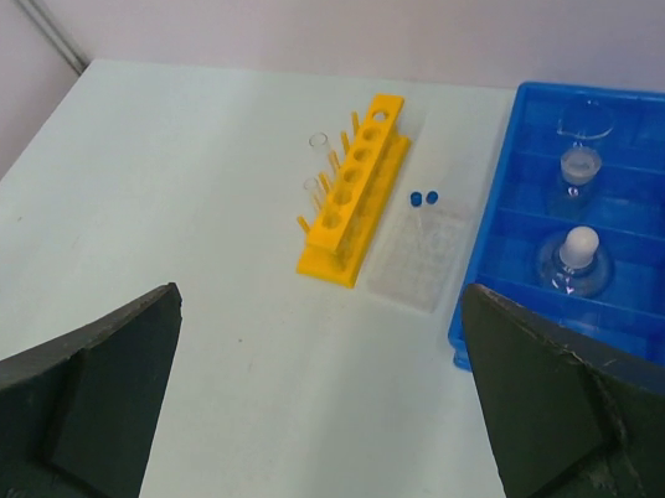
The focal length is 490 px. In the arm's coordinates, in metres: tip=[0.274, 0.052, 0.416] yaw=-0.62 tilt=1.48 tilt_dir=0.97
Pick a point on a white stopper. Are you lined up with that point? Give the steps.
White stopper: pixel (576, 253)
Where the gripper would land if lowered straight down: (414, 472)
Offset right in the picture: about 0.174 m
Offset up in the picture: about 0.167 m
Picture right, in the arm's axes = (cos(yaw), sin(yaw)) = (cos(-0.62), sin(-0.62)) = (0.814, -0.581)
Picture up, in the arm's axes = (-sin(yaw), cos(yaw)) = (0.581, 0.814)
Move = offset right * picture right + offset up * picture up = 0.174 * (0.814, -0.581) + 0.167 * (0.581, 0.814) = (0.239, 0.035) m
New position = tip + move = (0.274, 0.052) + (0.239, 0.035) = (0.513, 0.087) m
Distance to move = sqrt(0.239^2 + 0.035^2) = 0.242 m
Lined up (within 0.02 m)? 0.242 >= 0.02, so no
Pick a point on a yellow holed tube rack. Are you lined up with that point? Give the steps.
Yellow holed tube rack: pixel (339, 234)
Where the gripper would land if lowered straight down: (414, 472)
Offset right in the picture: about -0.051 m
Offset up in the picture: about 0.225 m
Picture right, in the arm's axes = (cos(yaw), sin(yaw)) = (cos(-0.62), sin(-0.62)) = (0.814, -0.581)
Picture up, in the arm's axes = (-sin(yaw), cos(yaw)) = (0.581, 0.814)
Move = offset right * picture right + offset up * picture up = -0.051 * (0.814, -0.581) + 0.225 * (0.581, 0.814) = (0.089, 0.213) m
New position = tip + move = (0.274, 0.052) + (0.089, 0.213) = (0.363, 0.265) m
Distance to move = sqrt(0.089^2 + 0.213^2) = 0.231 m
Lined up (within 0.02 m)? 0.231 >= 0.02, so no
